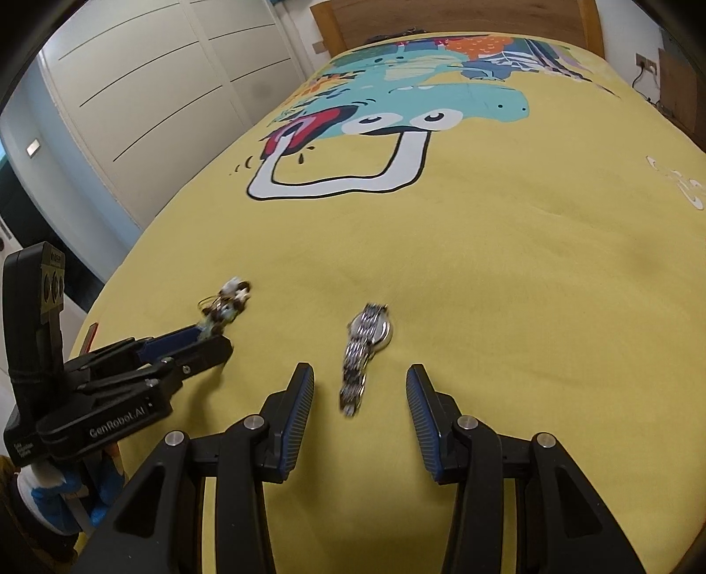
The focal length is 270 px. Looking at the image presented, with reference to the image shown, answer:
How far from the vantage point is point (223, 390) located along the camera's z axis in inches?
6.03

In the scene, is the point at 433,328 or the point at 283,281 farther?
the point at 283,281

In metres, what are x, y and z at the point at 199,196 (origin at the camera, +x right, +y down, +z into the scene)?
(-0.296, -0.194, 0.416)

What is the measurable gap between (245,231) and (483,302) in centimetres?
22.4

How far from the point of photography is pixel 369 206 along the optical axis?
20.1 centimetres

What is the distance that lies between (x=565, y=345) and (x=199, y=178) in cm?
72.9

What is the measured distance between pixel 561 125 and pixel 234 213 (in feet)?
1.37

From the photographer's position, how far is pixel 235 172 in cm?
39.9

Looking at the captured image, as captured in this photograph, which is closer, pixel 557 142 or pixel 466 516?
pixel 466 516

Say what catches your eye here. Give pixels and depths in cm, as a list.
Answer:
- silver metal watch (366, 348): 13.6 cm

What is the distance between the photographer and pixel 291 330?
161 mm

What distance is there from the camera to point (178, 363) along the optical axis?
129 mm

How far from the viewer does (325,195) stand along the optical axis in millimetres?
232

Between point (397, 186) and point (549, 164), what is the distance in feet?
0.45

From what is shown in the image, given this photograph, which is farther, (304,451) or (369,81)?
(369,81)

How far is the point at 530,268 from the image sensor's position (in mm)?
127

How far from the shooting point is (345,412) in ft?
0.40

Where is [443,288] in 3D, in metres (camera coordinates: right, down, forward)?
(0.045, -0.007, 0.141)
